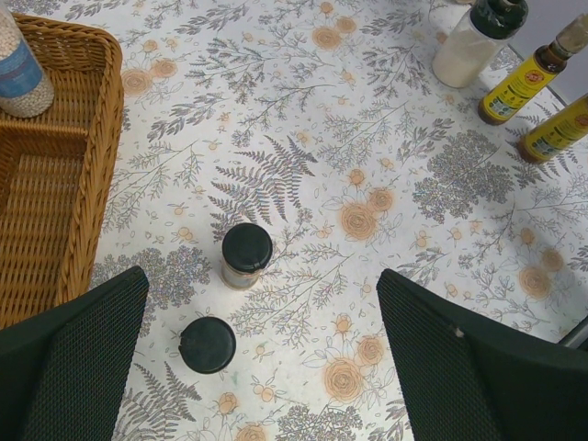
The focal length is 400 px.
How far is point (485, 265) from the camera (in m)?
0.457
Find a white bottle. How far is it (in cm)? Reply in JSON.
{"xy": [490, 23], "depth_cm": 44.3}
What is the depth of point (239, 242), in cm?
31.9
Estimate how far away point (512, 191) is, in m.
0.496
